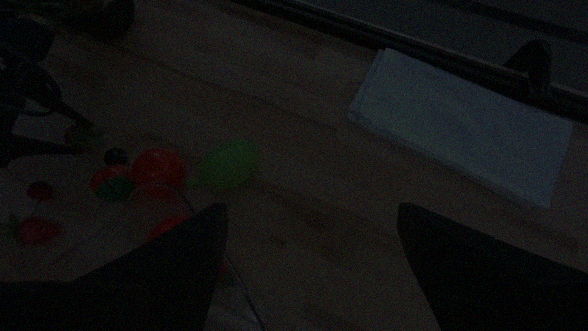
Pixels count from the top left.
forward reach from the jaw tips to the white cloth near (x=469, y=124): 0.250 m
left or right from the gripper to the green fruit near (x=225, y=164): left
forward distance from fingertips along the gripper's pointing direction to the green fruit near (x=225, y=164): 0.196 m
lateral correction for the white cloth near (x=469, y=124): right
